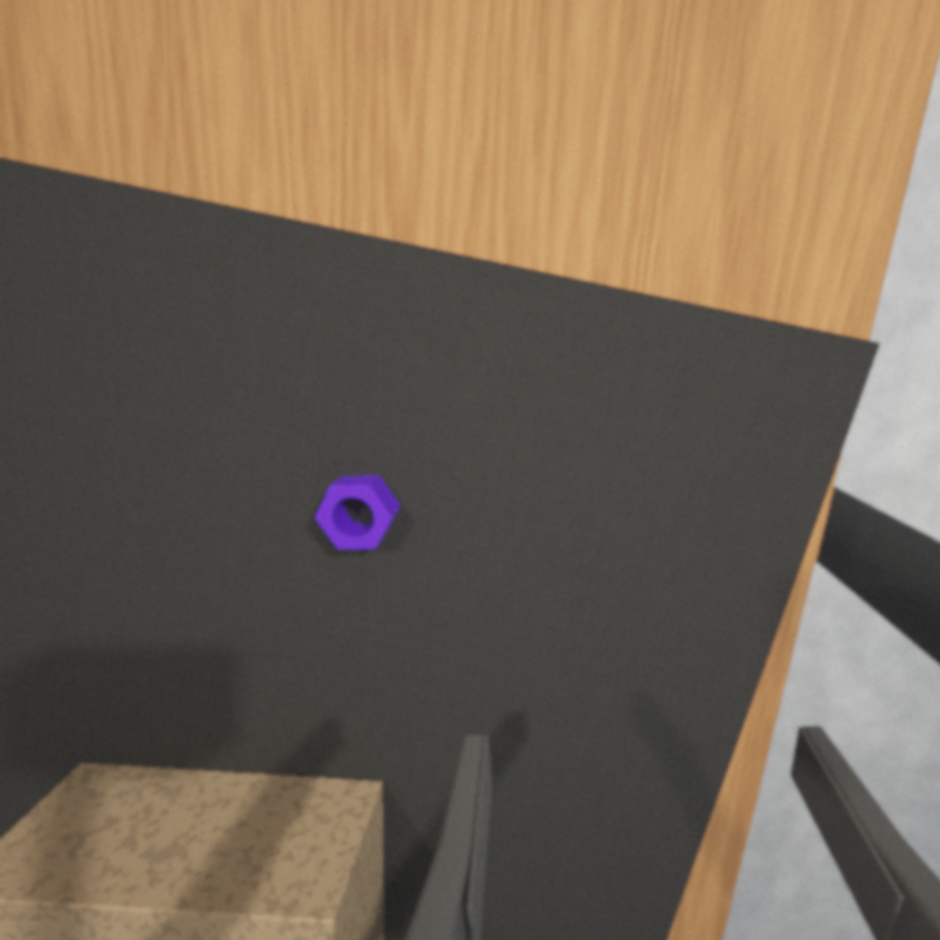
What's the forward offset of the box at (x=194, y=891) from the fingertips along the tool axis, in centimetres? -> 4 cm
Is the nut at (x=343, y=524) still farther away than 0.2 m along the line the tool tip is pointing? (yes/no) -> no
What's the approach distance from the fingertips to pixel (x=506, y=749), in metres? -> 0.10 m
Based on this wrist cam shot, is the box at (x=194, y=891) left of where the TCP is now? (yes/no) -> yes
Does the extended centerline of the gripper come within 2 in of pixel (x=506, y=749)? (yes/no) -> no
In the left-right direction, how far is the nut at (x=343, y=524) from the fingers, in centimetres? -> left: 10 cm
